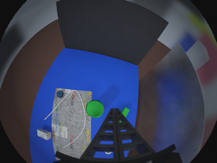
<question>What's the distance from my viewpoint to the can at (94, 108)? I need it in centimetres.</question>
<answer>Maybe 23.5 centimetres.</answer>
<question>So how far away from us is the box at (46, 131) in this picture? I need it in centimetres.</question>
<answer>Looks like 21.0 centimetres.</answer>
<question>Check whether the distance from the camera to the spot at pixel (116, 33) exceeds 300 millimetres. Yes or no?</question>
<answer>yes</answer>
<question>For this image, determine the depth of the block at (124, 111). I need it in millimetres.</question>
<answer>Roughly 328 millimetres.</answer>
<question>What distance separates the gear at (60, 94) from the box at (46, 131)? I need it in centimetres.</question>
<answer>Looks like 24.3 centimetres.</answer>
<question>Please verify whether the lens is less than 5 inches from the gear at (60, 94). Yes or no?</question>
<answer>no</answer>
